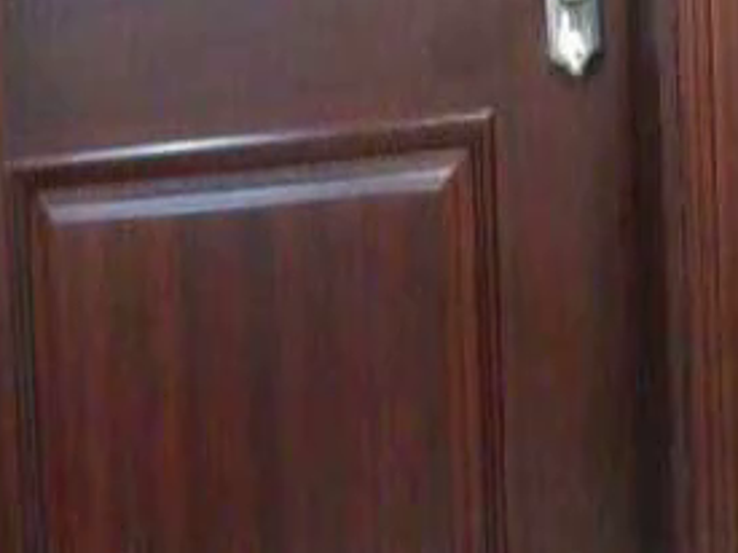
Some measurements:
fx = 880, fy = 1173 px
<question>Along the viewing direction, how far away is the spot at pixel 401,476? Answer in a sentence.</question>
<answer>The z-distance from the camera to the spot at pixel 401,476 is 77.7 cm.</answer>
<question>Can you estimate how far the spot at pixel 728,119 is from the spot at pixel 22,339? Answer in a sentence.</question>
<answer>Going straight from the spot at pixel 22,339 to the spot at pixel 728,119 covers 61.4 cm.</answer>
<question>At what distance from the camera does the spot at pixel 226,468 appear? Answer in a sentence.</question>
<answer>Judging by eye, the spot at pixel 226,468 is 79.3 cm from the camera.</answer>
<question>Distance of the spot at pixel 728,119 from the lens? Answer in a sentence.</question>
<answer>From the viewpoint of this photo, the spot at pixel 728,119 is 62.6 cm away.</answer>
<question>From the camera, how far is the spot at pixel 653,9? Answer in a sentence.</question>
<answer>The depth of the spot at pixel 653,9 is 68.3 cm.</answer>
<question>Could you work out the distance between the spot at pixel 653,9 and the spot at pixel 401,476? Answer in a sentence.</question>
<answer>The Euclidean distance from the spot at pixel 653,9 to the spot at pixel 401,476 measures 35.2 cm.</answer>
